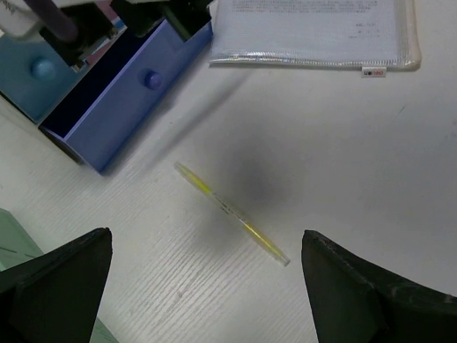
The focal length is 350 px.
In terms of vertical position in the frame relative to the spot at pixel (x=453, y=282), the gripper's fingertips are further up.
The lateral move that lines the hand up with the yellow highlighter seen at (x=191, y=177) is 23 mm to the left.
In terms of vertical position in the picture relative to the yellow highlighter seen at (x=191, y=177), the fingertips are further down.
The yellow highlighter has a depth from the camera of 365 mm.
